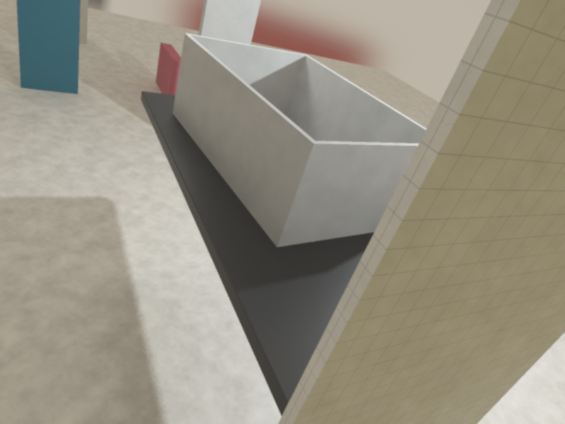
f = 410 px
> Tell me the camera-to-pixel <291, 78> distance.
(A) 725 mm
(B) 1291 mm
(B) 1291 mm
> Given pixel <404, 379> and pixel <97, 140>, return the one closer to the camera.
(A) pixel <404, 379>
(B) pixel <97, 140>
(A) pixel <404, 379>
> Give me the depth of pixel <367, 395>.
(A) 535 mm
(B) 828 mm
(A) 535 mm
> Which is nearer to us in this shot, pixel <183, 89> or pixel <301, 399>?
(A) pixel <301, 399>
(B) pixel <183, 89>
(A) pixel <301, 399>
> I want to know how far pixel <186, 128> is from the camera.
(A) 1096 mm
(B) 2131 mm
(A) 1096 mm
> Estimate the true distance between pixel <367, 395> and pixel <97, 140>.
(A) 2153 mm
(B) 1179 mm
(A) 2153 mm
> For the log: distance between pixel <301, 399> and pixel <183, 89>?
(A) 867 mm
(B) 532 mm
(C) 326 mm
(A) 867 mm
